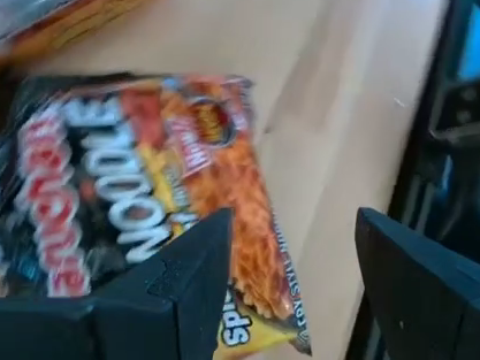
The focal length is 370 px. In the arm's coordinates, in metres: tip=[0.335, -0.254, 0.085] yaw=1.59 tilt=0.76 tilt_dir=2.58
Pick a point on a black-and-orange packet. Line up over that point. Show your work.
Black-and-orange packet: pixel (127, 211)
Spot straight below the gripper: (197, 236)
Error right in the picture ≈ -0.039 m
Error up in the picture ≈ 0.008 m
Picture right, in the arm's axes = (cos(yaw), sin(yaw)) = (cos(1.59), sin(1.59)) = (-0.019, 1.000)
Picture up, in the arm's axes = (-sin(yaw), cos(yaw)) = (-1.000, -0.019)
Move = error right × picture right + error up × picture up = -0.039 × (-0.019, 1.000) + 0.008 × (-1.000, -0.019) = (-0.007, -0.039) m
Target = tip + move = (0.335, -0.254) + (-0.007, -0.039) = (0.328, -0.293) m
Length of the move = √((-0.007)² + (-0.039)²) = 0.040 m
Lined up already (within 0.02 m)? 0.040 ≥ 0.02, so no
